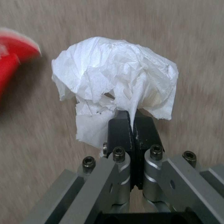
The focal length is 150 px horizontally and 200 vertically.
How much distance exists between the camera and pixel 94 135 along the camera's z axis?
0.145 metres

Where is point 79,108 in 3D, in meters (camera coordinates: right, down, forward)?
(-0.032, -0.002, 0.152)

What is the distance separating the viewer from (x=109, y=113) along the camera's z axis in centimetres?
14.1

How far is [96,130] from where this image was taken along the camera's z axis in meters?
0.145

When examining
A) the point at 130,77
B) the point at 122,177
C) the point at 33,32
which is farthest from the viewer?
the point at 33,32

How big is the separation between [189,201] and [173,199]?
12mm

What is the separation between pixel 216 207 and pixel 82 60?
0.133 m

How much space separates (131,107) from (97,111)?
35 mm

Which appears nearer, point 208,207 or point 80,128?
point 208,207

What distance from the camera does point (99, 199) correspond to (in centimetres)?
6.7

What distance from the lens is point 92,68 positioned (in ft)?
0.469

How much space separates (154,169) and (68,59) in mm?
116

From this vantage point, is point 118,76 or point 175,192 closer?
point 175,192

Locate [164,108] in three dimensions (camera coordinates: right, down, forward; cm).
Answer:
(5.2, -0.3, 15.0)

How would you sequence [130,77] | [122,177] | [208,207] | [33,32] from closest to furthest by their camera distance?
[208,207]
[122,177]
[130,77]
[33,32]

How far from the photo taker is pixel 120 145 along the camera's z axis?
0.104 m

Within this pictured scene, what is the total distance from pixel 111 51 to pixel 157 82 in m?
0.048

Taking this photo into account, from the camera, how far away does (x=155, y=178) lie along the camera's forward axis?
0.297 feet

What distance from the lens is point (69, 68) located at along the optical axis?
152 millimetres

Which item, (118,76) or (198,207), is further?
(118,76)

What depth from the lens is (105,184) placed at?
0.073 metres

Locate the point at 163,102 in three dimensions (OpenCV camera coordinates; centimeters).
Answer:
(5.1, -0.7, 14.9)
